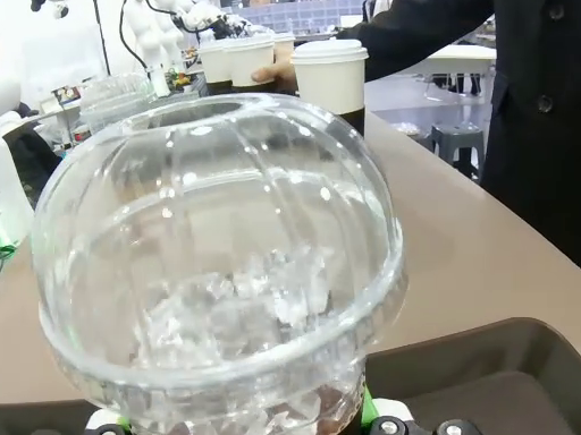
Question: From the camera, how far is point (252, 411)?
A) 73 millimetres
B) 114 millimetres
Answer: A

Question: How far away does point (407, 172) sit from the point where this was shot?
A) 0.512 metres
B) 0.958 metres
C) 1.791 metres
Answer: A

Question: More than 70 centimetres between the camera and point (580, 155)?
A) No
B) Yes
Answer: A

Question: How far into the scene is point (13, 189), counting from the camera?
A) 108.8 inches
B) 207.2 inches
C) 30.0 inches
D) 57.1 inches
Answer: C

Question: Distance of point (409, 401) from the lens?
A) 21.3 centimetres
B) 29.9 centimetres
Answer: A

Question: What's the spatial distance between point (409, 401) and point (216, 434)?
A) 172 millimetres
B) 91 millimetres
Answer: A

